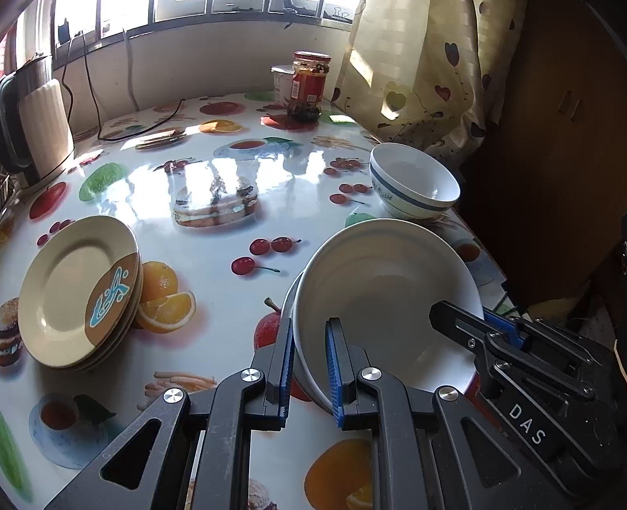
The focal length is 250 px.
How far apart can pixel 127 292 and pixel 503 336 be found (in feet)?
0.760

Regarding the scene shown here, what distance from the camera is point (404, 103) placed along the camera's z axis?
0.477 meters

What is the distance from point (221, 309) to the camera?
184 millimetres

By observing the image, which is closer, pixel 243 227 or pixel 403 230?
pixel 403 230

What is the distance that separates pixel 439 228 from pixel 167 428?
0.324 meters

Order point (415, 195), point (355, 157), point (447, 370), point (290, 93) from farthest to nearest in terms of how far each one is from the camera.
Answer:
point (290, 93) → point (355, 157) → point (415, 195) → point (447, 370)

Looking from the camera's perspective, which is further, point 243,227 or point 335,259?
point 243,227

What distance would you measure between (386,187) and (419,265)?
11.4 cm

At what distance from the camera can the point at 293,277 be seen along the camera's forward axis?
213 mm

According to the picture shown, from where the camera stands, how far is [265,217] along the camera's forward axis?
25.2cm

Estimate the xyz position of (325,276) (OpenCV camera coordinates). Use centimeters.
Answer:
(0.7, 1.2, 13.7)

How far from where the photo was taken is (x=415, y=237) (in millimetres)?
145

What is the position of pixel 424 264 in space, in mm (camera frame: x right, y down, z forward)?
(71, 6, 151)

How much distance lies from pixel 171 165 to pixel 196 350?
255mm

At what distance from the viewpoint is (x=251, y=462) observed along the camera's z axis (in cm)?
11.8

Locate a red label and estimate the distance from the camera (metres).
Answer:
[309,87], 0.369 metres

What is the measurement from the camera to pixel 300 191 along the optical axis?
28.7cm

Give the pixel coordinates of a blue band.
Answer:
(406, 197)

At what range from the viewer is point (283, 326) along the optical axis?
10.8 centimetres
